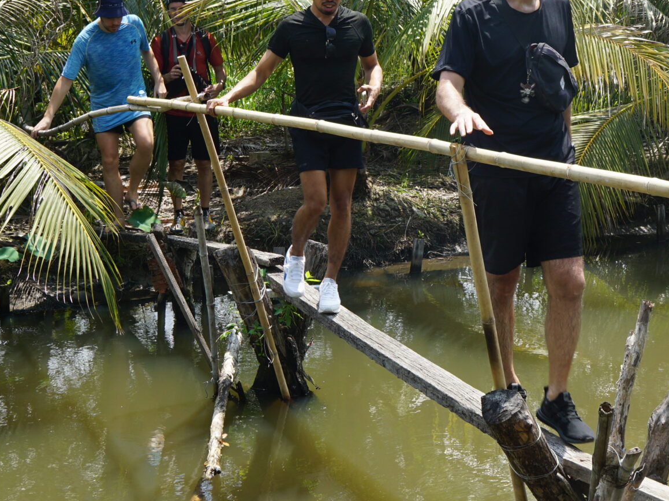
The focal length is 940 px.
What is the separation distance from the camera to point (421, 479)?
4743 millimetres

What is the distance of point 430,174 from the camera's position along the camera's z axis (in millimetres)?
10403

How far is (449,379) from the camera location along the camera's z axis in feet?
13.1

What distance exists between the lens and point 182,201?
291 inches

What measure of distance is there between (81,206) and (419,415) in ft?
8.21

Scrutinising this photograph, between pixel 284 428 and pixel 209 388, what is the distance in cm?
87

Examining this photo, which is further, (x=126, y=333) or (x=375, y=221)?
(x=375, y=221)

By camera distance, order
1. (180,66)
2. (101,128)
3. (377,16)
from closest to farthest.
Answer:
(180,66), (101,128), (377,16)

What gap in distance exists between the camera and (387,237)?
363 inches

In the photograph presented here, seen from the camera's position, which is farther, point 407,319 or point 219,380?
point 407,319

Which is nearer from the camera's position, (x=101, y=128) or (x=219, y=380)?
(x=219, y=380)

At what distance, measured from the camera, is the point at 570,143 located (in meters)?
3.66

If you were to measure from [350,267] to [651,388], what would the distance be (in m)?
3.78

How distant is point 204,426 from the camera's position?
5.61m

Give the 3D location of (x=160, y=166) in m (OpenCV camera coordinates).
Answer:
(-1.62, -0.80, 8.98)

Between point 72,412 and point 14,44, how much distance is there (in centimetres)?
334

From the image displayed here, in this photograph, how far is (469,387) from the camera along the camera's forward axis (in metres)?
3.82

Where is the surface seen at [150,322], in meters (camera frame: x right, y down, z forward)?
(-1.46, 0.57, 7.77)

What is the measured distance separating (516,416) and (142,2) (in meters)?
6.67

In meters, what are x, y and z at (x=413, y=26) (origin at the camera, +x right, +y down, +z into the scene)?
(0.69, -1.95, 8.02)

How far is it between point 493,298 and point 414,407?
220 cm

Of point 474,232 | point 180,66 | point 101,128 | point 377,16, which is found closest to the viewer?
point 474,232

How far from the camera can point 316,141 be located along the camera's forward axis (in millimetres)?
4743
